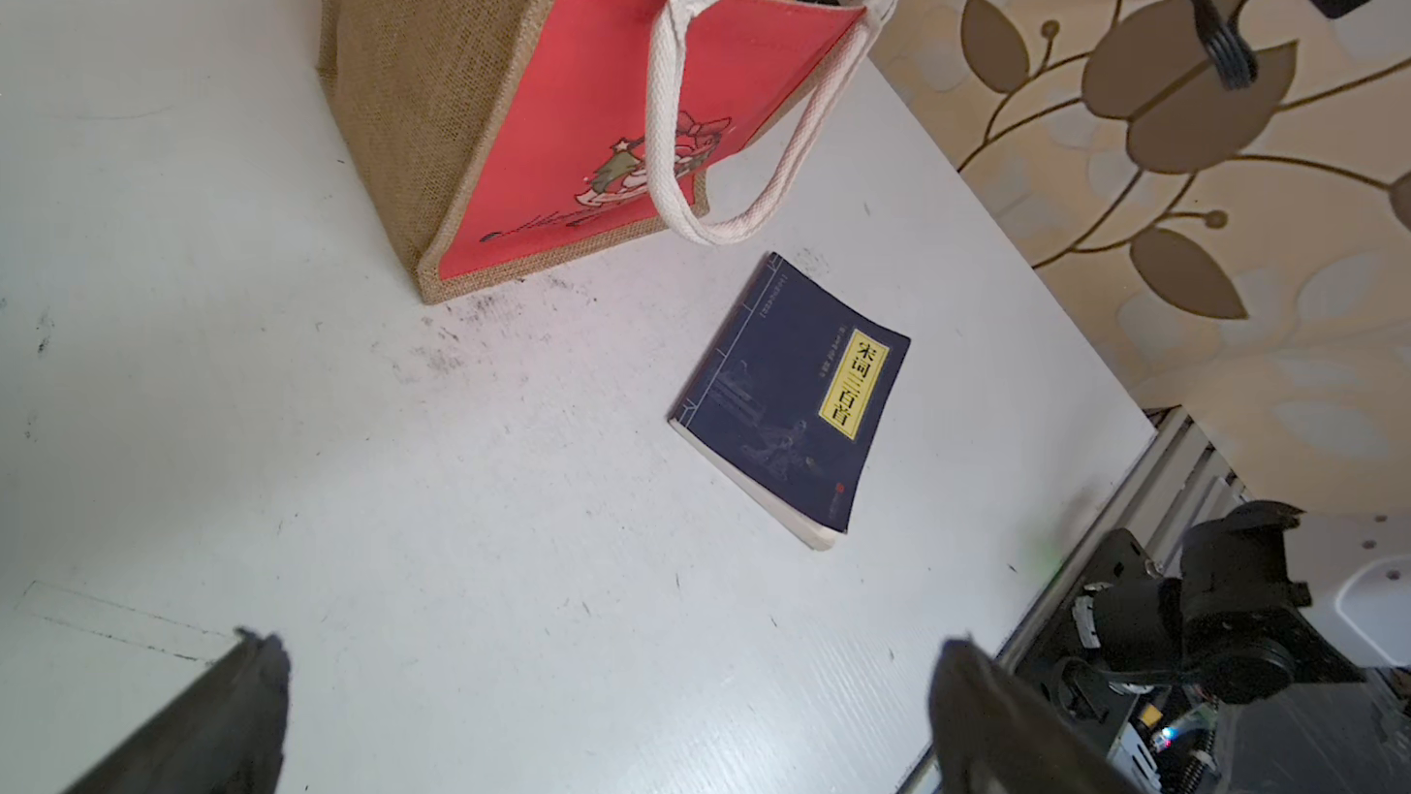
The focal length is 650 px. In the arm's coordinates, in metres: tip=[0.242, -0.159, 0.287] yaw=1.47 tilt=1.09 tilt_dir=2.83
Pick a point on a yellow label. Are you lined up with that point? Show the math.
Yellow label: at (854, 383)
Spot straight below the gripper: (400, 734)
Gap right in the image ≈ 0.300 m
Gap up in the image ≈ 0.214 m
Image right, in the arm's axes = (cos(yaw), sin(yaw)) = (cos(1.47), sin(1.47)) = (0.101, 0.995)
Image up, in the arm's axes = (-sin(yaw), cos(yaw)) = (-0.995, 0.101)
Move = gap right · image right + gap up · image up = 0.300 · (0.101, 0.995) + 0.214 · (-0.995, 0.101) = (-0.183, 0.320) m
New position = tip + move = (0.242, -0.159) + (-0.183, 0.320) = (0.059, 0.161) m
Length of the move = √((-0.183)² + 0.320²) = 0.369 m
Lined up (within 0.02 m)? 0.369 ≥ 0.02, so no
